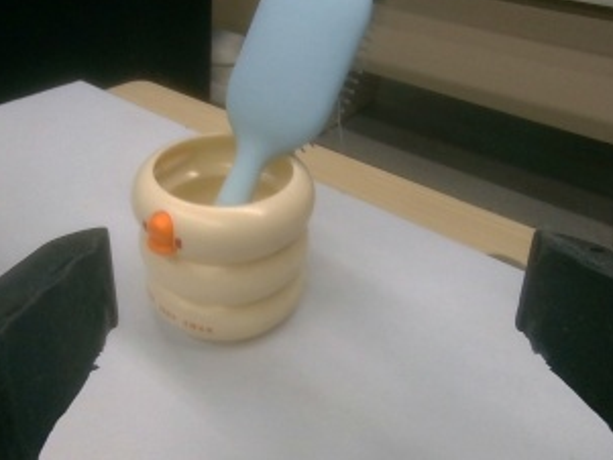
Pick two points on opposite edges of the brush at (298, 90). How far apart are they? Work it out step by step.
Physical size ≈ 6.4 cm
Opposite edges: (235, 65), (334, 105)
Apparent size = sqrt((334 - 235)^2 + (105 - 65)^2) = 107 px
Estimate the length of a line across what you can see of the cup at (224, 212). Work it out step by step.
Physical size ≈ 12.7 cm
Opposite edges: (224, 135), (224, 340)
Apparent size = 340 - 135 = 205 px
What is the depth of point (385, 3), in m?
1.550
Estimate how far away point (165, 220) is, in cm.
21.9
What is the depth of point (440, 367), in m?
0.274
